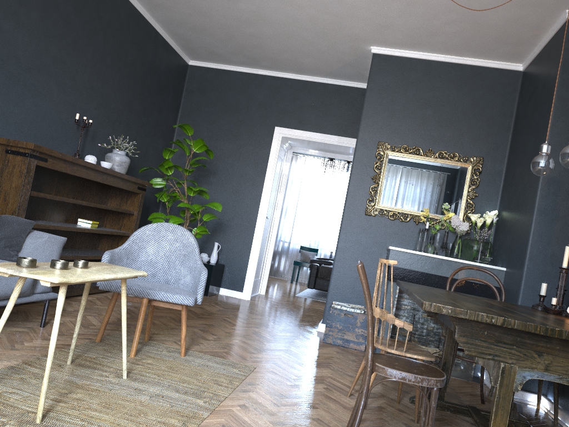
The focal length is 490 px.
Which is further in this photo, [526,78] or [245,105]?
[245,105]

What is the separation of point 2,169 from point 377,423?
117 inches

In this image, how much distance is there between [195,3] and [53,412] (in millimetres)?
4184

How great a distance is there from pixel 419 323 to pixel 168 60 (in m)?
4.27

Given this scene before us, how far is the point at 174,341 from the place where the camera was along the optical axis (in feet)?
11.4

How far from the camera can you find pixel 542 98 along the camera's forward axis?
13.4 feet

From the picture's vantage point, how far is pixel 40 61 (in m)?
3.96

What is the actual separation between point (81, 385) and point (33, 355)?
18.8 inches

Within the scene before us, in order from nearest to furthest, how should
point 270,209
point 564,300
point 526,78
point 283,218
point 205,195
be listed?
point 564,300 < point 526,78 < point 205,195 < point 270,209 < point 283,218

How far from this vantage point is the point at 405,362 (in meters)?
2.27

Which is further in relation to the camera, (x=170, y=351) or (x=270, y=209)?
(x=270, y=209)

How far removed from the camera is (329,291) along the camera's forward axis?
16.6ft

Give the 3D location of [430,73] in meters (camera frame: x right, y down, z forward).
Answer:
(1.50, -1.52, 5.05)

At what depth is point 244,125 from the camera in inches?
257

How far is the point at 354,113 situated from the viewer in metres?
6.30

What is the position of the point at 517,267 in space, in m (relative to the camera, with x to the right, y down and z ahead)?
(1.85, 0.36, 3.92)

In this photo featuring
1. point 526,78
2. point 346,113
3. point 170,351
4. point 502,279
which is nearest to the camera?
point 170,351

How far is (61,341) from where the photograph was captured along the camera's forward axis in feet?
9.62

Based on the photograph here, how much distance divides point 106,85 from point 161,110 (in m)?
1.28

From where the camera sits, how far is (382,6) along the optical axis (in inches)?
169

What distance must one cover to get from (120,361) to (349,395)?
4.41ft

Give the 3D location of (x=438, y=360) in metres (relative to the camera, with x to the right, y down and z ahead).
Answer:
(1.42, 1.28, 4.54)

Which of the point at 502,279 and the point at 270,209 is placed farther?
the point at 270,209
